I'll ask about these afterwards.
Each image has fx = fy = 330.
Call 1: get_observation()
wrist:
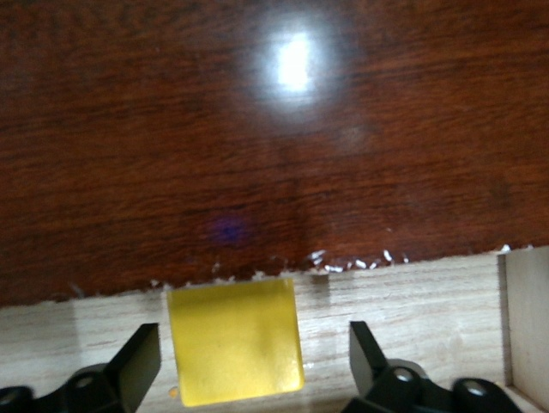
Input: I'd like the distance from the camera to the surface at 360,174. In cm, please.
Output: 9
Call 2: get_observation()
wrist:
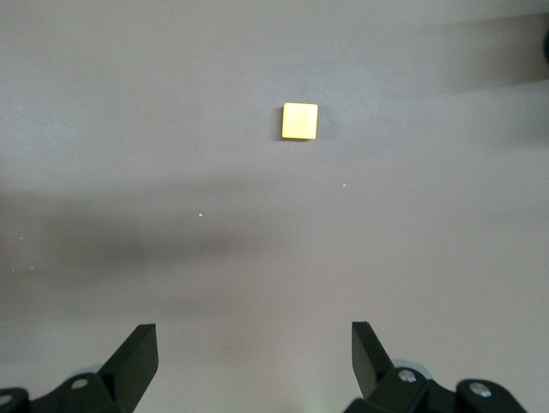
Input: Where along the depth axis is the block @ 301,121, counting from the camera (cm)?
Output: 49
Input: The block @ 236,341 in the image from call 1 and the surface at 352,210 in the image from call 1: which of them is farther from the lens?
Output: block @ 236,341 in the image from call 1
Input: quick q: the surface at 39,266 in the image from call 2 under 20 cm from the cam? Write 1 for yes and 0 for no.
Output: 0
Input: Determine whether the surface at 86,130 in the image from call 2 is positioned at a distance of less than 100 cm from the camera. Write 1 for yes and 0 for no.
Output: 1
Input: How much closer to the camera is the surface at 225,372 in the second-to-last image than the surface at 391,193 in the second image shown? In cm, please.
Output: 43
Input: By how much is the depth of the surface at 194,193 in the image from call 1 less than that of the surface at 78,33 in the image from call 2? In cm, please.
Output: 41
